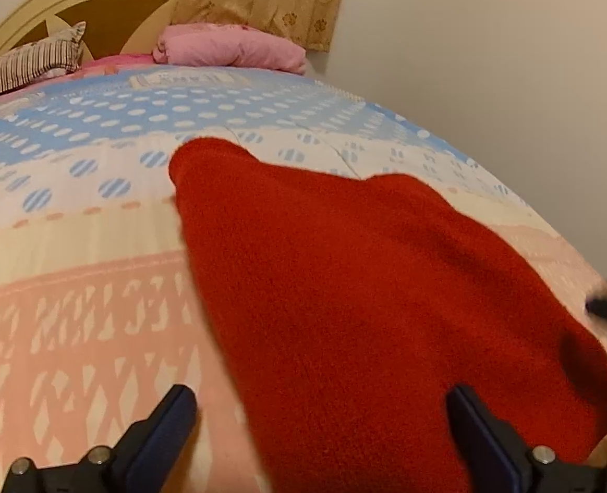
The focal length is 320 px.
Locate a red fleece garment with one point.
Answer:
(378, 319)

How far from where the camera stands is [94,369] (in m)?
0.110

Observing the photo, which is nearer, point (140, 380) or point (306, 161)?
point (140, 380)

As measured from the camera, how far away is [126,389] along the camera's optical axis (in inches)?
4.19

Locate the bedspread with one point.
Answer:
(39, 319)

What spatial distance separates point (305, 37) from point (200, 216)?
1.661 m

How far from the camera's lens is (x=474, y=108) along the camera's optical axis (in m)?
1.284

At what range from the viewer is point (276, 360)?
0.346 feet

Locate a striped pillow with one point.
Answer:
[24,69]

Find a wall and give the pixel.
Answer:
(535, 74)

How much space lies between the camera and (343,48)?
1.609m

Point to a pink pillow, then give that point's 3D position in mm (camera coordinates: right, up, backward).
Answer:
[232, 50], at (-247, 696, -949)

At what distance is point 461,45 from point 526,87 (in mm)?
429

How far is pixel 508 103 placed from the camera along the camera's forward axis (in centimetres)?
111.6

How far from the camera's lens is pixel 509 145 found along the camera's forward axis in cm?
116.6

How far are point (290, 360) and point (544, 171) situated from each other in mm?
1425

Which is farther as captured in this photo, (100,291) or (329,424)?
(100,291)

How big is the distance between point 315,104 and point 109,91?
442mm

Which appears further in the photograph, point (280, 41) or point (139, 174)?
point (280, 41)

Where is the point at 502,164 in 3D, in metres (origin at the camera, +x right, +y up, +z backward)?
(0.891, 0.409, -1.220)

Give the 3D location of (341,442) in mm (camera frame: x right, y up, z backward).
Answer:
(11, -58, -82)

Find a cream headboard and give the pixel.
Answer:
(81, 1)

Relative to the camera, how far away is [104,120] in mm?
376
